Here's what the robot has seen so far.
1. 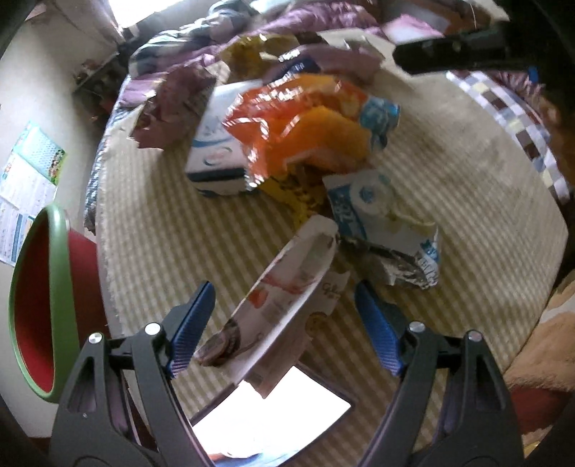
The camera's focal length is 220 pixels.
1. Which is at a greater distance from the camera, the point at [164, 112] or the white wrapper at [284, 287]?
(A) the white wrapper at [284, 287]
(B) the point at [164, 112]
B
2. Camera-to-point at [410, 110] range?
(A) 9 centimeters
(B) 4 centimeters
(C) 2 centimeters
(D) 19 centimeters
D
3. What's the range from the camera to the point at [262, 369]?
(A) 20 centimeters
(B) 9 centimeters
B
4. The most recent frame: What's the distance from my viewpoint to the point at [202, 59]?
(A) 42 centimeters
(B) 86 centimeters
B
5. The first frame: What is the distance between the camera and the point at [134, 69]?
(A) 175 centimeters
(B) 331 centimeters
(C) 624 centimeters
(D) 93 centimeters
D
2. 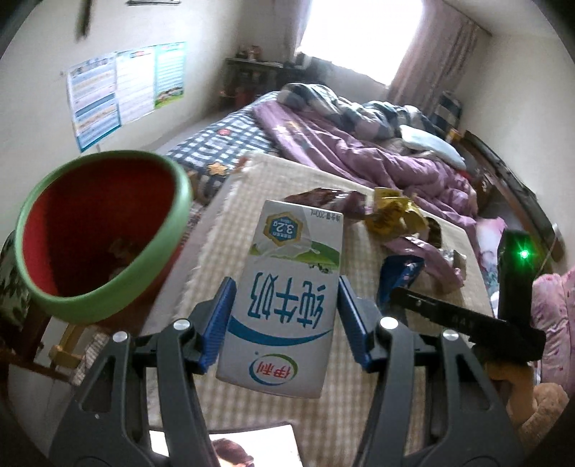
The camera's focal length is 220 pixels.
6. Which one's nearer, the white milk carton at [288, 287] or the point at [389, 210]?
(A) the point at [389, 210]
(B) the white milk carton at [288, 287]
B
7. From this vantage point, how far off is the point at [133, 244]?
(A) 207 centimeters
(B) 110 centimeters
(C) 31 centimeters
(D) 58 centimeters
C
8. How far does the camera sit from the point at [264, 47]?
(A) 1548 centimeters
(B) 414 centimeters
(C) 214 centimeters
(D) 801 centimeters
C
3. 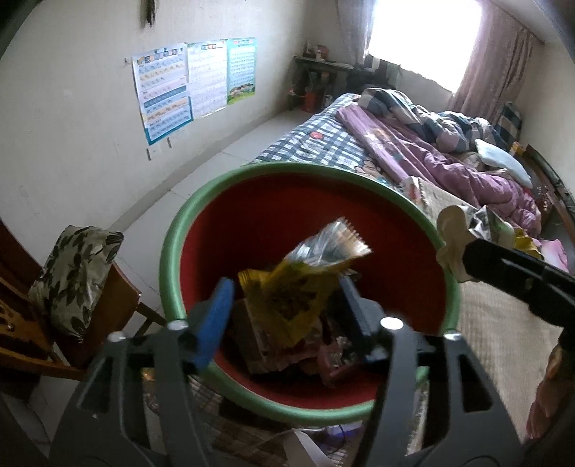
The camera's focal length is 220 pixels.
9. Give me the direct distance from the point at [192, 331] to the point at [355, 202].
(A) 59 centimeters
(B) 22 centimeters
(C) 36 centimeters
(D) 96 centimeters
B
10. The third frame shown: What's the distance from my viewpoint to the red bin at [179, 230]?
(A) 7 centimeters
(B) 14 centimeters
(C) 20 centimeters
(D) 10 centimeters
B
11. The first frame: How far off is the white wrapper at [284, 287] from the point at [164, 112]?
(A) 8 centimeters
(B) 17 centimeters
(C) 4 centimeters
B
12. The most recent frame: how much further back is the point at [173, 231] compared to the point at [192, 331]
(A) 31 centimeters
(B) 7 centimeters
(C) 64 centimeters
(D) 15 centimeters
B
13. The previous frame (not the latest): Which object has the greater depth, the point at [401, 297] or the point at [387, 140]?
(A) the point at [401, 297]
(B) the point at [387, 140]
B
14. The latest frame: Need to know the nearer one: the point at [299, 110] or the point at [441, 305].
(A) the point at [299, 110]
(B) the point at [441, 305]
B
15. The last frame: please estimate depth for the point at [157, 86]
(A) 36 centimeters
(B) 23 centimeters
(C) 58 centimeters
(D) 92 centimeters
D
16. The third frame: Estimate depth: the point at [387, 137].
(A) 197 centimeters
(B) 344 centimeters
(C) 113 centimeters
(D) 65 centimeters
C
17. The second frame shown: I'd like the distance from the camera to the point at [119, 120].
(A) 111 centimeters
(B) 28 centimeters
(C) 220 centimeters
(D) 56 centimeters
A
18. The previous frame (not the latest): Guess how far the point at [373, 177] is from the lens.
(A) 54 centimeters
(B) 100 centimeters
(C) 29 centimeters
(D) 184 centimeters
B
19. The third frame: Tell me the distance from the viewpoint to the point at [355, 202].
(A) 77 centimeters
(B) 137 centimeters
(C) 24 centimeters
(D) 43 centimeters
C
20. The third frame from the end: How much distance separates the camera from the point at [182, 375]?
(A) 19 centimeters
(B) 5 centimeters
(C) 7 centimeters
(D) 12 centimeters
D
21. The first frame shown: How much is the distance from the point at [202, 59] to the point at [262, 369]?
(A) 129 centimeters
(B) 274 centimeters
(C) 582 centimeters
A
